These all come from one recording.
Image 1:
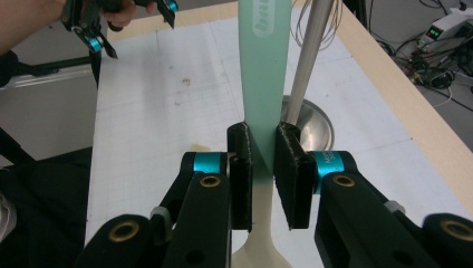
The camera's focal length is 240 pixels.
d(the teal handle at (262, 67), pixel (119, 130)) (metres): 0.386
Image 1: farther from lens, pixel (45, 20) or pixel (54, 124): pixel (54, 124)
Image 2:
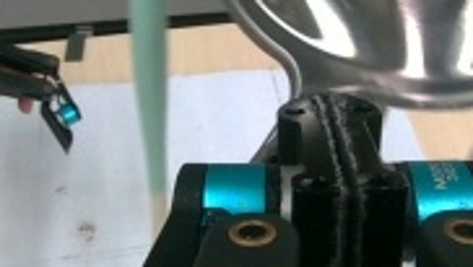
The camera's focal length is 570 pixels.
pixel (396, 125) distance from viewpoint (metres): 0.592
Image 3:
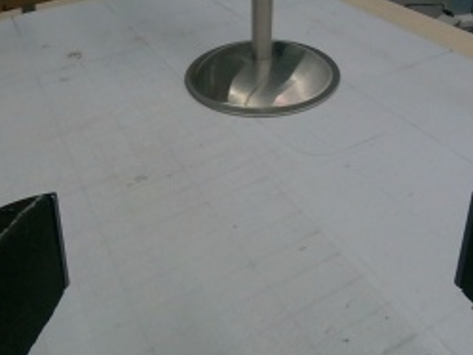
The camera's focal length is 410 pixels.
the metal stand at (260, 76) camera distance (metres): 0.384
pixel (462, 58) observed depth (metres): 0.416
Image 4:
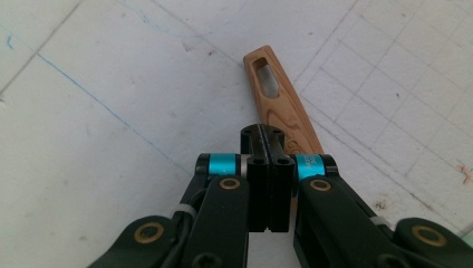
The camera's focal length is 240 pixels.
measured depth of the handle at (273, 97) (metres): 0.121
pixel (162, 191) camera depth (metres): 0.130
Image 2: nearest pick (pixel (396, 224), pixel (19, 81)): pixel (396, 224)
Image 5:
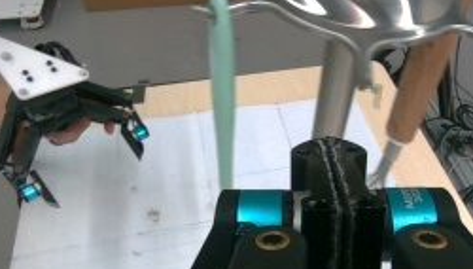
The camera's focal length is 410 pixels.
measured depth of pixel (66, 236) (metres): 0.533
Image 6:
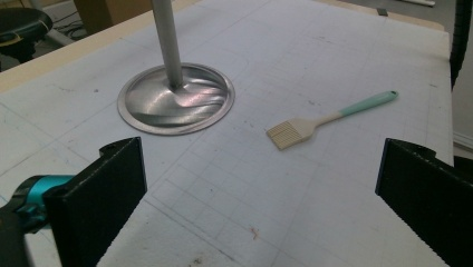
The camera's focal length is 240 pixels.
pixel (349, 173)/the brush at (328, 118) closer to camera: pixel (349, 173)
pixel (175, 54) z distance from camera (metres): 0.274
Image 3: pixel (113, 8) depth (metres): 0.556
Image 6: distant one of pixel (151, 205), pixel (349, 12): pixel (349, 12)
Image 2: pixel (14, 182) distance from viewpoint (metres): 0.550
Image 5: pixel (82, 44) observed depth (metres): 1.858
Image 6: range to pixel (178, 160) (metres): 0.246
